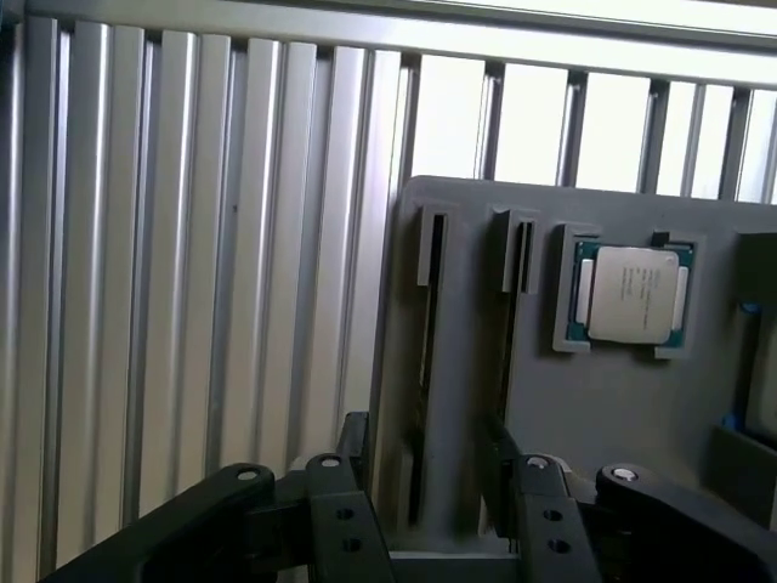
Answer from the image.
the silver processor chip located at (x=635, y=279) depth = 0.211 m
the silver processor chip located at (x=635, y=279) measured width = 0.037 m
